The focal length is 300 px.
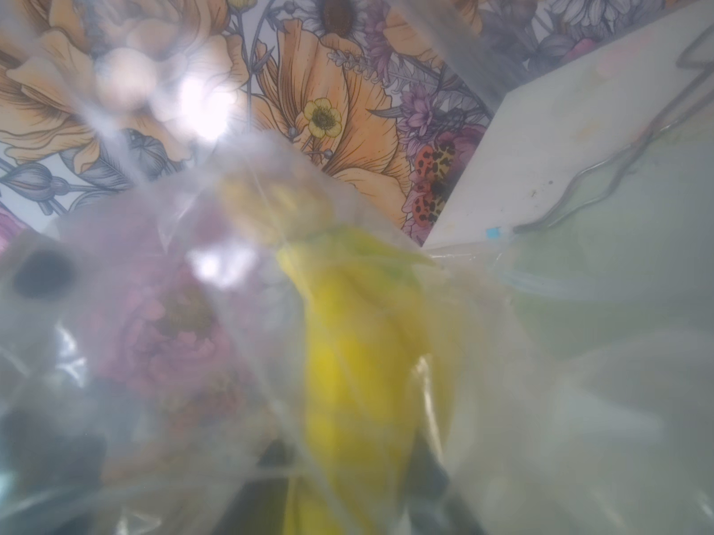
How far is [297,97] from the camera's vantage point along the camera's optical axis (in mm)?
489

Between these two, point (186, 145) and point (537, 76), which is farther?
point (537, 76)

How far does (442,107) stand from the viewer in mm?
563

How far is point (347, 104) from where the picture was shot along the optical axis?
1.683ft

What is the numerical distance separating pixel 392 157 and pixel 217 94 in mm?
296

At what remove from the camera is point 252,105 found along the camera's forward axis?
0.471m

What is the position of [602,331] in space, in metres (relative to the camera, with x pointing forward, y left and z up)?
(0.239, -0.191, -0.047)

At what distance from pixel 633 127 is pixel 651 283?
16.7cm

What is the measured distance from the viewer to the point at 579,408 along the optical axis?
0.225 meters

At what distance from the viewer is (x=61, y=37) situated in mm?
387

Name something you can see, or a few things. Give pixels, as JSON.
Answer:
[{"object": "bag", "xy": [159, 278]}, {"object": "banana", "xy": [357, 347]}]

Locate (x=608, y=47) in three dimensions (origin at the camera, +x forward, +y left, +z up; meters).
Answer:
(0.389, -0.308, 0.251)

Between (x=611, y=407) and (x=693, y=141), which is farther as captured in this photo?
(x=693, y=141)

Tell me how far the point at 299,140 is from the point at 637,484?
522 millimetres

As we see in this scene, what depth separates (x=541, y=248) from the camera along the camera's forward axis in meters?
0.325

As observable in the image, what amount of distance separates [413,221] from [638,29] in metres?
0.352

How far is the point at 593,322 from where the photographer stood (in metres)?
0.248

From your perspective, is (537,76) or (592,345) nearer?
(592,345)
